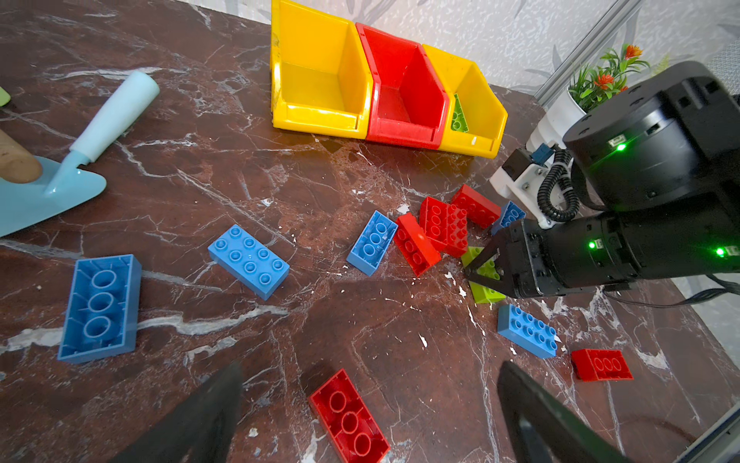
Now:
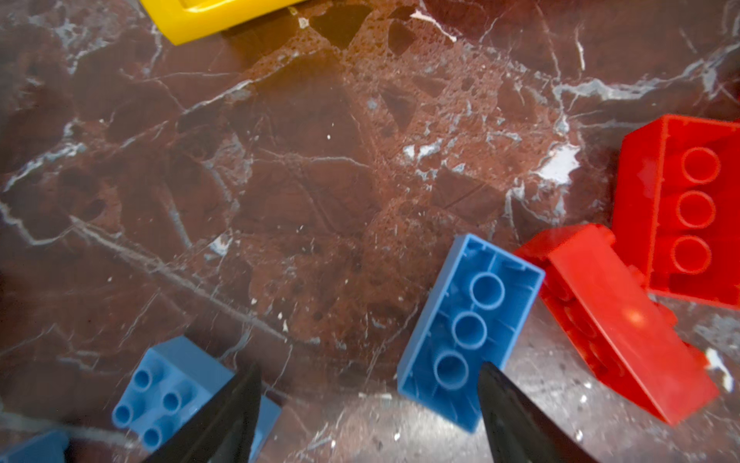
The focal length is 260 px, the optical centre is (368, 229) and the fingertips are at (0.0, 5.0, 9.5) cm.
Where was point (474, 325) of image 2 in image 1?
[377, 238]
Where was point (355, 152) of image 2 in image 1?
[333, 185]
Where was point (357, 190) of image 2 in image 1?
[333, 198]
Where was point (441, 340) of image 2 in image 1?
[366, 240]
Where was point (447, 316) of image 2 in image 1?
[368, 234]
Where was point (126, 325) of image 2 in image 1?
[201, 224]
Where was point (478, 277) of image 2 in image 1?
[378, 224]
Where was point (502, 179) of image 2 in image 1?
[385, 208]
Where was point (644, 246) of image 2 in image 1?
[424, 225]
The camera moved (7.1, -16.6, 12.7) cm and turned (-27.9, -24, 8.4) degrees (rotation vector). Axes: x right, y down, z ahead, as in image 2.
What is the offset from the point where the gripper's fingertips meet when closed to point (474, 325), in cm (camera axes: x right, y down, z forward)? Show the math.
Same point in image 1: (377, 238)
Lens distortion: small
Corrected for the turn = (377, 238) rotated by (27.9, 24, -8.4) degrees = (496, 82)
Disparity in y = 82 - 325 = -243 px
Pixels from centre = 82 - 229 = -147 px
Depth = (focal length * move down - pixels from centre * move ahead) / disparity = (260 * (-16.6) - (-147) * 12.7) / (-243) = (-4316 - (-1866.9)) / (-243) = -2449.1 / (-243) = 10.1 cm
Right of the camera ~ 4.1 cm
Down from the camera ~ 3.5 cm
From the fingertips = (right, down, depth) - fingertips = (4.1, 3.5, 10.1) - (0.0, 5.0, 9.5) = (4.1, -1.5, 0.6) cm
Would the fingertips close on that exact spot? maybe
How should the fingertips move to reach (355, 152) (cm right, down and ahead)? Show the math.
Same point in image 1: (333, 185)
Lens distortion: small
Corrected for the turn = (333, 185) rotated by (27.9, 24, -8.4) degrees = (432, 22)
Disparity in y = 22 - 152 = -130 px
Pixels from centre = 22 - 229 = -207 px
Depth = (focal length * move down - pixels from centre * move ahead) / disparity = (260 * (-16.6) - (-207) * 12.7) / (-130) = (-4316 - (-2628.9)) / (-130) = -1687.1 / (-130) = 13.0 cm
Right of the camera ~ -0.7 cm
Down from the camera ~ -3.6 cm
From the fingertips = (right, down, depth) - fingertips = (-0.7, -3.6, 13.0) - (0.0, 5.0, 9.5) = (-0.7, -8.6, 3.5) cm
Would the fingertips close on that exact spot? no
